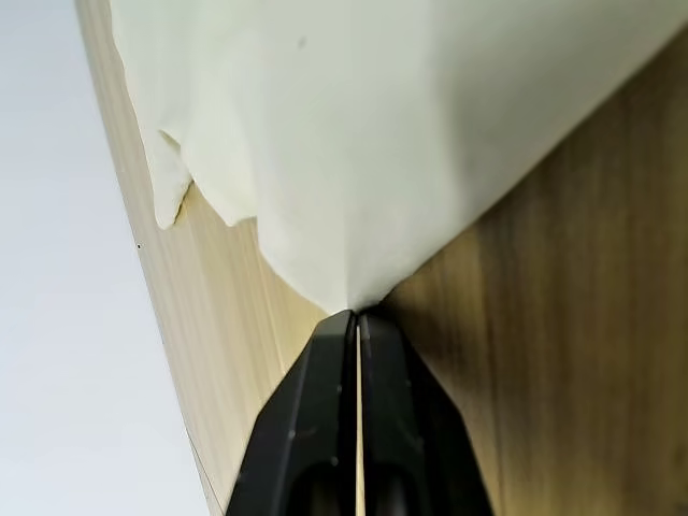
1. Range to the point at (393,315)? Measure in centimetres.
Estimated at 9.0 centimetres.
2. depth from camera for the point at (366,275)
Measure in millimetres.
89 millimetres or so.
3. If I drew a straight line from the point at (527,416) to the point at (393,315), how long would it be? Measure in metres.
It comes to 0.039 metres.
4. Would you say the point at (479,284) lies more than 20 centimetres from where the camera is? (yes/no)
No.
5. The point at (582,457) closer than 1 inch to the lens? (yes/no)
No.
